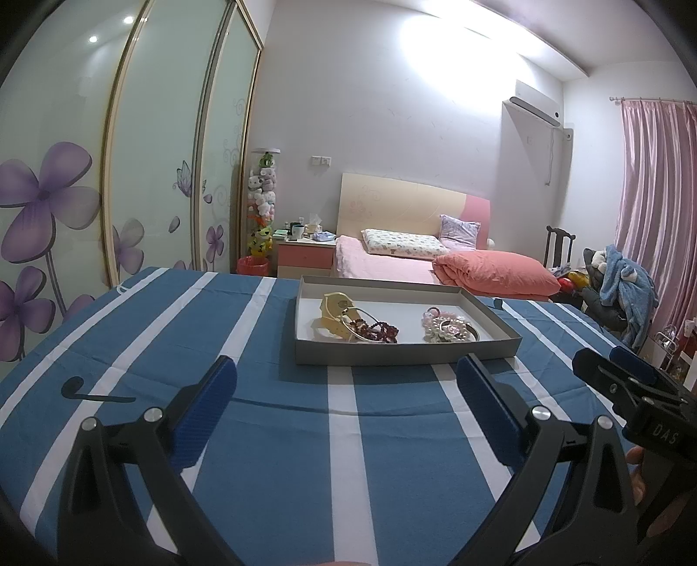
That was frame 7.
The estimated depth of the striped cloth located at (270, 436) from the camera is 7.7 in.
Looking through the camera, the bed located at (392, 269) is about 65.8 in away.
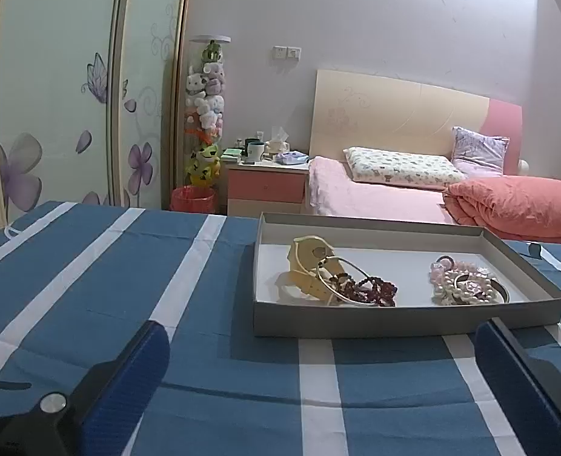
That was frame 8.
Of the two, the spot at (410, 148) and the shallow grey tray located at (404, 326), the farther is the spot at (410, 148).
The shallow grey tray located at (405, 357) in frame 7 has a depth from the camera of 12.2 in.
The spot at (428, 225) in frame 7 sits 91.5 in from the camera.
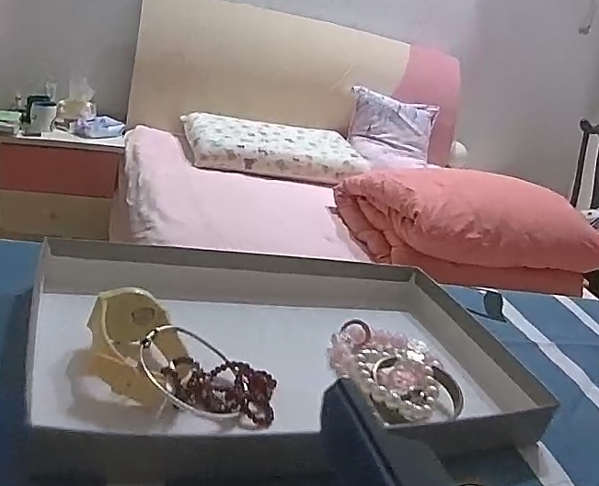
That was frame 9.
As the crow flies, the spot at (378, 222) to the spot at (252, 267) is 45.4 in.
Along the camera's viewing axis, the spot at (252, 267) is 17.7 in out.
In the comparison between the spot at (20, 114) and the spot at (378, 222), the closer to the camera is the spot at (378, 222).
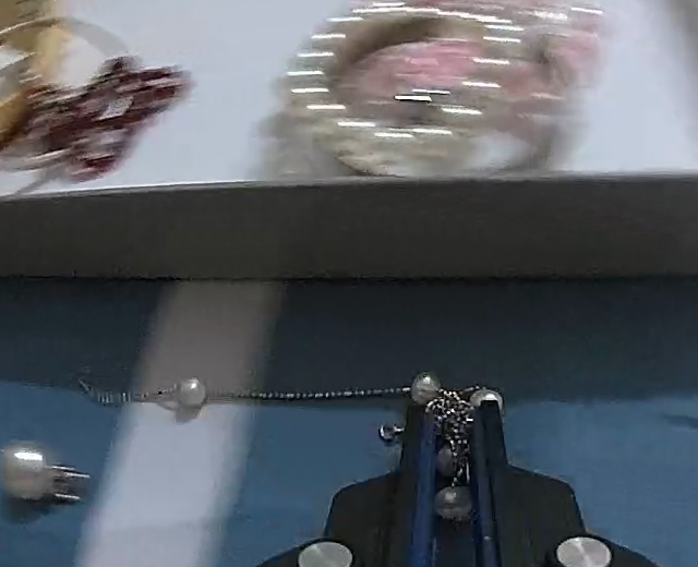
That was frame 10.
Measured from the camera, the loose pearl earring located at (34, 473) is 5.2 in away.
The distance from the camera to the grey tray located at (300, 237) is 5.7 in.
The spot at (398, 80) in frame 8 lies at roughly 83.5 in from the camera.
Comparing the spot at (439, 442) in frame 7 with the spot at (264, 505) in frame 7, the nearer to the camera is the spot at (264, 505) in frame 7.
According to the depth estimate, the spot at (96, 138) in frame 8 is 53.4 in from the camera.
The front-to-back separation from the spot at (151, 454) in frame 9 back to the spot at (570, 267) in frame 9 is 48.4 in.
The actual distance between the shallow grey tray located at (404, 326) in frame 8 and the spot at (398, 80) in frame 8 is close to 85.5 in.
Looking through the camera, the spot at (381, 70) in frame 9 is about 94.5 in away.
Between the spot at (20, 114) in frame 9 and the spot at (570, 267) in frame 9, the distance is 75.5 in.
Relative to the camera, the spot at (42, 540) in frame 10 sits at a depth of 5.2 in.
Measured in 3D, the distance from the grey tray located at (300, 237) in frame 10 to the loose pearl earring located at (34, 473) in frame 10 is 3.1 in.
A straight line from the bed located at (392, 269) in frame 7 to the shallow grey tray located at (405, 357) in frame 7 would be 54.7 in long.
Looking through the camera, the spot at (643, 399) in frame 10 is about 5.0 in away.
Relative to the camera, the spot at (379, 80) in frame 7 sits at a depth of 74.3 in.
